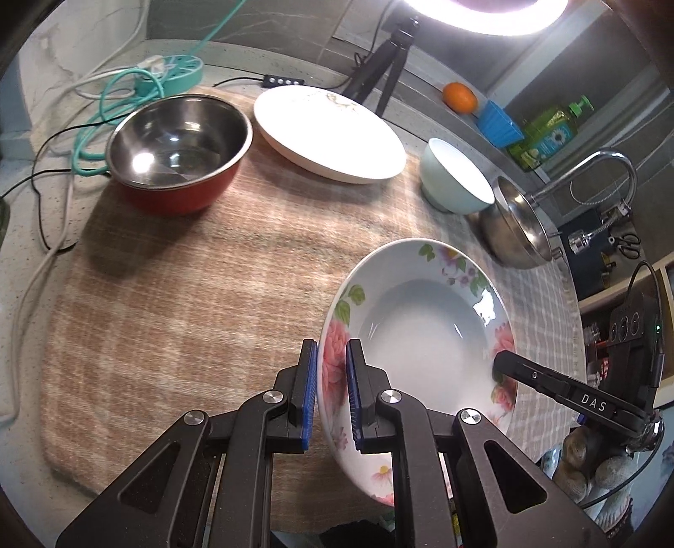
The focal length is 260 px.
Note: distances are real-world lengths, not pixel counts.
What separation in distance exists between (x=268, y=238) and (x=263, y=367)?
101 mm

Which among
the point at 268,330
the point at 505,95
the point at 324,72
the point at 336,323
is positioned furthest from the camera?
the point at 505,95

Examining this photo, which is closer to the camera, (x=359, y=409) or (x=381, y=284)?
(x=359, y=409)

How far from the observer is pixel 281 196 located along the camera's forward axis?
22.3cm

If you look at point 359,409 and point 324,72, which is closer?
point 359,409

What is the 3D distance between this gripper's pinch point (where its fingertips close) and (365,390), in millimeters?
47

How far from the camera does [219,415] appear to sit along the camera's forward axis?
2.87 inches

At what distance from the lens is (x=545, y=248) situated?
0.305 m

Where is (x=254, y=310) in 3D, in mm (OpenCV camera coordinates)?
(-58, 22, 185)

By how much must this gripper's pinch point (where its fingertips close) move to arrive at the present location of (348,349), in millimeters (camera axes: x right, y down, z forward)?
(7, -3, -12)

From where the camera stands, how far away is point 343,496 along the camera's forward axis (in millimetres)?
152

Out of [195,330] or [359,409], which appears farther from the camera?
[195,330]

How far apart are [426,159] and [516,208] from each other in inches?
8.07

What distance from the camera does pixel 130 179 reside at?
138 mm

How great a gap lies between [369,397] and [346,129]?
326mm

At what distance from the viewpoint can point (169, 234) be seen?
0.175 m

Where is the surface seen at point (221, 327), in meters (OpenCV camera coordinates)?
(-0.079, 0.034, 0.171)

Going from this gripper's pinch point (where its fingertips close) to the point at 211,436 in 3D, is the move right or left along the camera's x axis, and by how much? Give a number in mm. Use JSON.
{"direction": "left", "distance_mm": 37}

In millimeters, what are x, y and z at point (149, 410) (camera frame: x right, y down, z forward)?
(-127, 90, 129)

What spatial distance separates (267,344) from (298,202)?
0.127m

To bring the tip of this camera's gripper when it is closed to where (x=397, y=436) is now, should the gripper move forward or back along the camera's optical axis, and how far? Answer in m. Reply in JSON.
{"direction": "back", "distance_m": 0.066}

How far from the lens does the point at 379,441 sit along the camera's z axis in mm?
67

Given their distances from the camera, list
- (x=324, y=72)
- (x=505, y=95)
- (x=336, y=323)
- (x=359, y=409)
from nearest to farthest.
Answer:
(x=359, y=409)
(x=336, y=323)
(x=324, y=72)
(x=505, y=95)

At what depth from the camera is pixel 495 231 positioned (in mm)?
289

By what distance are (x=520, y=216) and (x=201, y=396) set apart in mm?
475

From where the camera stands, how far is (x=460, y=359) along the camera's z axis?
0.599 feet

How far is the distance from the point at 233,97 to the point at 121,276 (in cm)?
24.9
